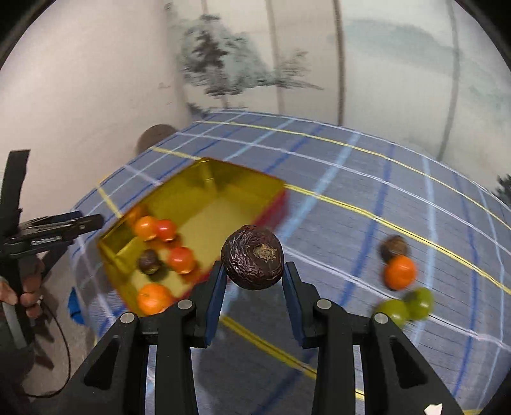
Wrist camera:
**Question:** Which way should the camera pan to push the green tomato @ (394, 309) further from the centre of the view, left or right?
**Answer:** left

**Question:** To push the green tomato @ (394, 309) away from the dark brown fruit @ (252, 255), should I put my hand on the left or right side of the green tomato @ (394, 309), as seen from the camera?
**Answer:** left

